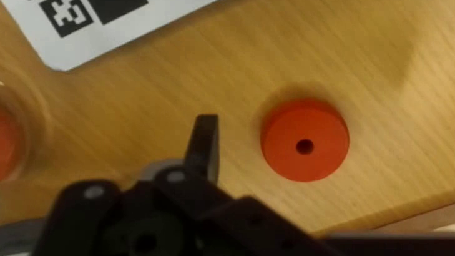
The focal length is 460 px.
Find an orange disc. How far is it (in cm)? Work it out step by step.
Pixel: (303, 133)
Opposite edges: (261, 140), (348, 140)
Span in the image = 348 - 261 = 87 px
Real span ~ 3.6 cm
Depth = focal length * real span / span in the image = 460 * 3.6 / 87 = 19.0 cm
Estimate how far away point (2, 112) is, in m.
0.187
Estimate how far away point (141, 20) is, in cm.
17.1
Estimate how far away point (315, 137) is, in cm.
18.9
